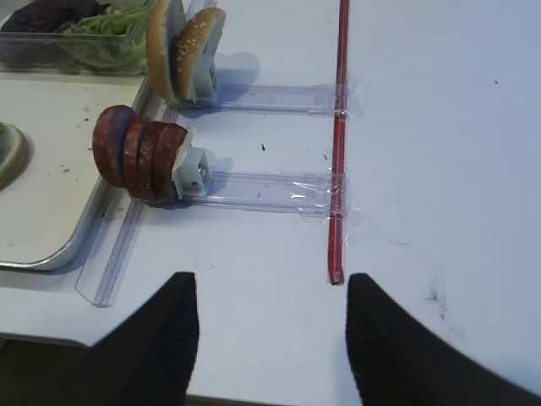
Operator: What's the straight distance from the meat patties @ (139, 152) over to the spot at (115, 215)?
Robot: Roughly 7.2 cm.
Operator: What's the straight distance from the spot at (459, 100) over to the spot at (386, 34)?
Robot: Roughly 12.5 cm.
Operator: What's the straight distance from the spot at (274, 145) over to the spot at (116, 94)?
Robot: Roughly 18.1 cm.
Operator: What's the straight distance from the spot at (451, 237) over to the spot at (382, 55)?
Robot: Roughly 22.7 cm.
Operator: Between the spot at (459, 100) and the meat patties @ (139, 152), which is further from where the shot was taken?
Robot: It's the spot at (459, 100).
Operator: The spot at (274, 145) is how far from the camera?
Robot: Looks like 38.4 cm.
